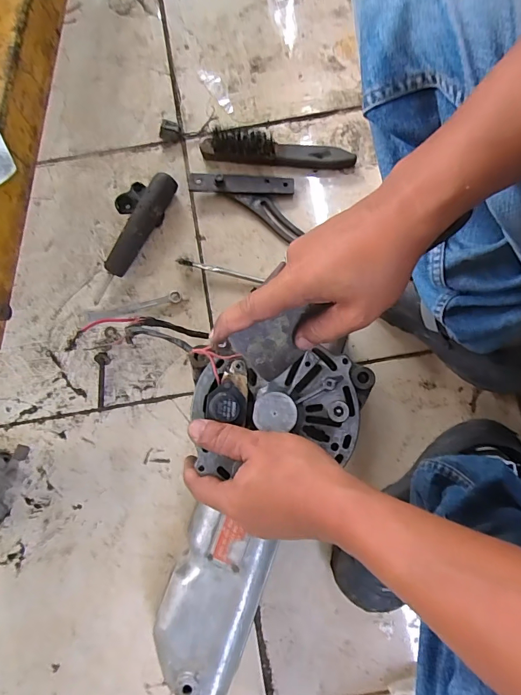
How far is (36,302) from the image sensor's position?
1.943ft

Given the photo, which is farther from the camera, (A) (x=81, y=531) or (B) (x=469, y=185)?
(A) (x=81, y=531)

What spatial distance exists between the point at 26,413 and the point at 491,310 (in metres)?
0.60

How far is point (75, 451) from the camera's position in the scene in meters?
0.55

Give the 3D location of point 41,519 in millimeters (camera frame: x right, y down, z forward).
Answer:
(-289, 227, 534)

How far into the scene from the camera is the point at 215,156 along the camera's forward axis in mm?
634

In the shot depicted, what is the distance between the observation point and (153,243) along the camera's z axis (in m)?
0.62

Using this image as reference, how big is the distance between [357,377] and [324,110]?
494 millimetres

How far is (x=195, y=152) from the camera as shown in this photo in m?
0.65

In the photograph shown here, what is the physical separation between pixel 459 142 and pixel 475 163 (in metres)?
0.02

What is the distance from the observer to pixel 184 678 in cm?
43.0

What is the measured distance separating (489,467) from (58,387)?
545 millimetres

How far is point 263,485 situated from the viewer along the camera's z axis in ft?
0.86

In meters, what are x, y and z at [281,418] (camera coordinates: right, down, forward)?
(0.017, 0.054, 0.310)

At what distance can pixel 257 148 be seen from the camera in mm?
608

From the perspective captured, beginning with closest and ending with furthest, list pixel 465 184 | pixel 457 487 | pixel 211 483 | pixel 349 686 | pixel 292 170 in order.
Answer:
pixel 465 184 → pixel 211 483 → pixel 457 487 → pixel 349 686 → pixel 292 170

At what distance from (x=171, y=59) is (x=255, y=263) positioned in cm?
38.9

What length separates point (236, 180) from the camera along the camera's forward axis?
620 mm

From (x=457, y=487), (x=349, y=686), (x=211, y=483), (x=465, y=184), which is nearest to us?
(x=465, y=184)

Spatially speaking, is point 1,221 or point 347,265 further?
point 1,221

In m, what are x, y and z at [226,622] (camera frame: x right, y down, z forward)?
(-0.037, 0.299, 0.436)

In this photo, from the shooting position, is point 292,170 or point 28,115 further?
point 292,170

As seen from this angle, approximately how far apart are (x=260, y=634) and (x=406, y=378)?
38.8 cm
